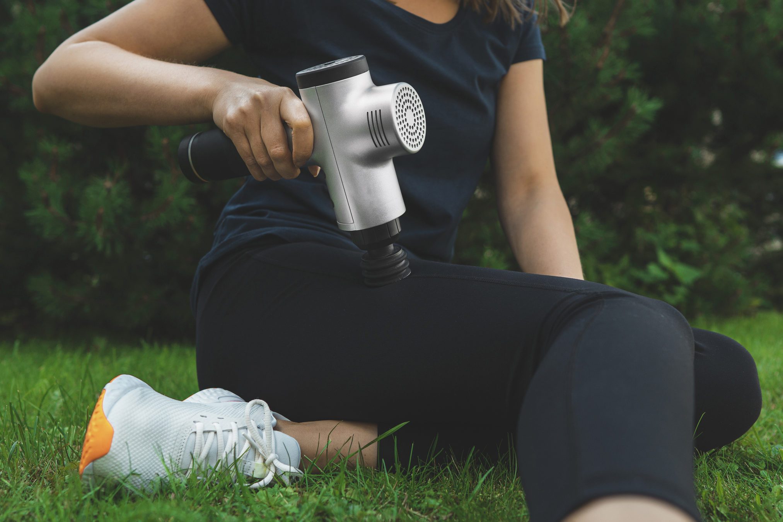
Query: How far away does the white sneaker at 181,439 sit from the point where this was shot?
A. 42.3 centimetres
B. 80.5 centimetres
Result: B. 80.5 centimetres
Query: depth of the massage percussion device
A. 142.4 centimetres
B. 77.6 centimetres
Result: B. 77.6 centimetres
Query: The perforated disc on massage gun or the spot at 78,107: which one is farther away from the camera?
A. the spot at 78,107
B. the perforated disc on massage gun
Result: A. the spot at 78,107
